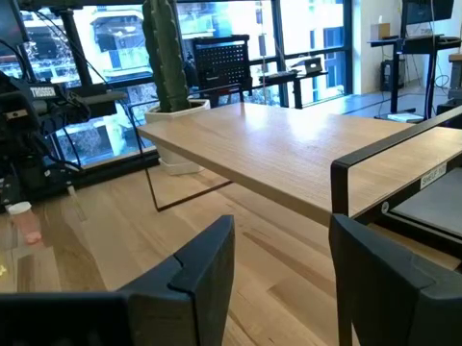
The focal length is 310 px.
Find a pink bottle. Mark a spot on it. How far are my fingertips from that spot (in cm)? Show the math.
Where the fingertips would meet: pixel (287, 226), depth ≈ 10.9 cm
Pink bottle: pixel (25, 220), depth ≈ 46.5 cm
Ahead = object depth - fingertip depth = 46.5 - 10.9 = 35.6 cm
Right of the fingertips ≈ -36.0 cm
Down from the fingertips ≈ 5.3 cm
Total distance = sqrt(ahead^2 + right^2 + down^2) = sqrt(35.6^2 + (-36.0)^2 + 5.3^2) = 50.9 cm
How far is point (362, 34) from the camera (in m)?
4.57
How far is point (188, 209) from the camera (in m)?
0.53
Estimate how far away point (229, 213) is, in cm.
49.8
